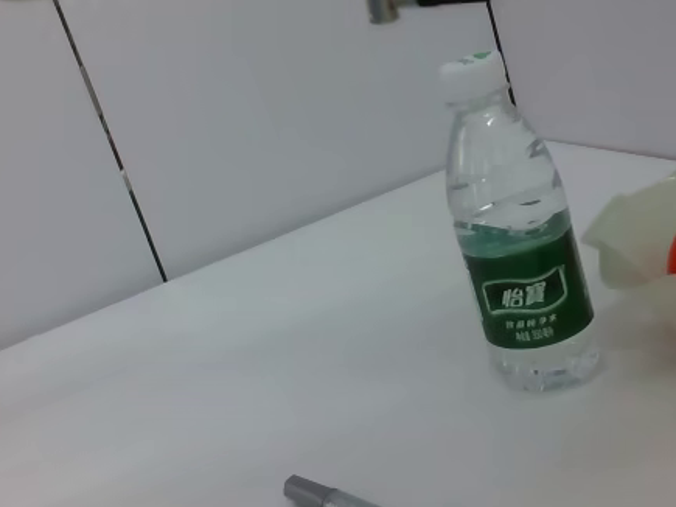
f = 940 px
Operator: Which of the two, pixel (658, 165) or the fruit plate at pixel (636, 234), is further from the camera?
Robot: pixel (658, 165)
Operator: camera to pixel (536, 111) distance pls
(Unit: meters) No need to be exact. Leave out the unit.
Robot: 0.98
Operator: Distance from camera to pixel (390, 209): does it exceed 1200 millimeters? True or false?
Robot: false
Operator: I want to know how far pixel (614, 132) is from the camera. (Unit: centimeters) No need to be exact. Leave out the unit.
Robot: 87
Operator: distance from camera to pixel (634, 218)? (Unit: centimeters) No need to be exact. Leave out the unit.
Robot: 56
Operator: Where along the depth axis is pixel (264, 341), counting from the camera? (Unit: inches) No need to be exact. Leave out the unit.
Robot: 27
